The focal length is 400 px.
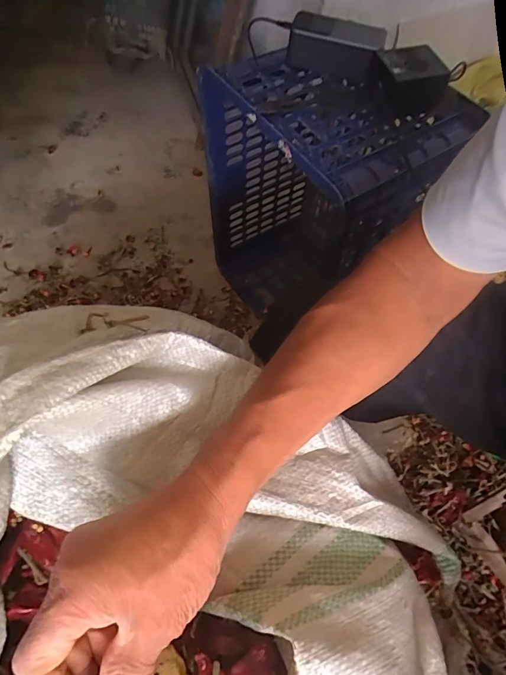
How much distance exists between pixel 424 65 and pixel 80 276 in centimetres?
80.6

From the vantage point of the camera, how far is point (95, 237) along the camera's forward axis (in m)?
1.035

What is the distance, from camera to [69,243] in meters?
1.029

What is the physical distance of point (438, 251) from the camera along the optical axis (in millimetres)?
281

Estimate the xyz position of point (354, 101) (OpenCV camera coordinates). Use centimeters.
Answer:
(14.1, -32.6, 56.0)

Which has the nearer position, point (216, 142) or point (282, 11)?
point (216, 142)

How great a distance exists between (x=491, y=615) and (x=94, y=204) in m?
1.241

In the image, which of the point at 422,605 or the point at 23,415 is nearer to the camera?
the point at 23,415

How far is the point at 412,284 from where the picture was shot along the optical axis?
0.300 m

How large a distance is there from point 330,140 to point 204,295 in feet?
1.672

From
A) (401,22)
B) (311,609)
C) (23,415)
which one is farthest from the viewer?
(401,22)

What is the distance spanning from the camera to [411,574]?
301mm

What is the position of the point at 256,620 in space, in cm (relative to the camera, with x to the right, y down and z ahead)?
(0.2, 17.0, 24.3)

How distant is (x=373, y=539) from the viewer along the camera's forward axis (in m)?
0.315

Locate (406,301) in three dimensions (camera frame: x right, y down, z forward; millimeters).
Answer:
(114, -27, 300)

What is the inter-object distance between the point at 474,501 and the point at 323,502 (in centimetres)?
55.9

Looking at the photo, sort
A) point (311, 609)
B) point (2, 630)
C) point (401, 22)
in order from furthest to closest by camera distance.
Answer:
point (401, 22), point (2, 630), point (311, 609)

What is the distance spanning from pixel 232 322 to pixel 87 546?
712mm

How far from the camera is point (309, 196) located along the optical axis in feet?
3.126

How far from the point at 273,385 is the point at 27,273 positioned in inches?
36.52

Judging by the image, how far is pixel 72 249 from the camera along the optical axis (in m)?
1.017

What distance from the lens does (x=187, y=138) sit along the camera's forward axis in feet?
4.211
